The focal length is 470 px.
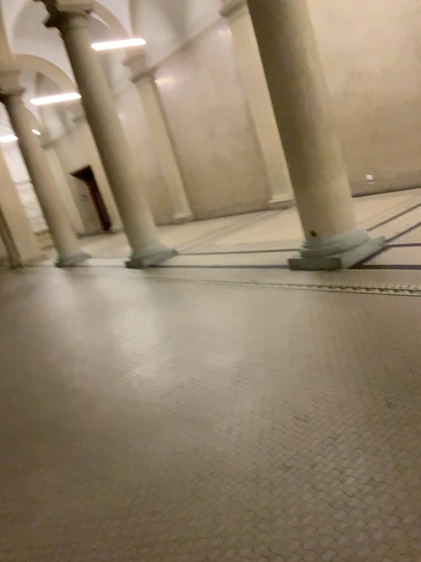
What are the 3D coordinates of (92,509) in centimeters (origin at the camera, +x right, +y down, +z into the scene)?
(-50, 100, 200)

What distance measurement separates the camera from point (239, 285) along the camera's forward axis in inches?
187

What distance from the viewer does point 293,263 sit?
15.8 feet

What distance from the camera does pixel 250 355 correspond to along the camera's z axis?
10.1 ft

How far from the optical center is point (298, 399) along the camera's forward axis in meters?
2.39

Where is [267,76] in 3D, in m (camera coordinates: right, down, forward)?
(0.54, -1.85, 4.37)

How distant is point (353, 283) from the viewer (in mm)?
3902

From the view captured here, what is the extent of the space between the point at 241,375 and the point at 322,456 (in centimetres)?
97

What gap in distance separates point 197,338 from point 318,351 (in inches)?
43.5

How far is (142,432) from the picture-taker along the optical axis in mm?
2488

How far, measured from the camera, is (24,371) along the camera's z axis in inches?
155

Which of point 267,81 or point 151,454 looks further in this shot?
point 267,81

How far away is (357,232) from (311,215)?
568 mm

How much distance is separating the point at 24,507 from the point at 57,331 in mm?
2840

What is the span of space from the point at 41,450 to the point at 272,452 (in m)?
1.34

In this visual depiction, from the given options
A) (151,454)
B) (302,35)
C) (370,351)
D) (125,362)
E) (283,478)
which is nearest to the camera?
(283,478)

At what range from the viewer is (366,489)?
1680 millimetres

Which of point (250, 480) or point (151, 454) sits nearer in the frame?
point (250, 480)

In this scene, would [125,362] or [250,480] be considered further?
[125,362]

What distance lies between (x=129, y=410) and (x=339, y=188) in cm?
310

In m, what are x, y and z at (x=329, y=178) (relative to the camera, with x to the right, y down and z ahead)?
(1.18, -0.96, 4.61)

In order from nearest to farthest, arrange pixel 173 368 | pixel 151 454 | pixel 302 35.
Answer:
1. pixel 151 454
2. pixel 173 368
3. pixel 302 35

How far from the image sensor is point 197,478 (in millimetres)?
2002
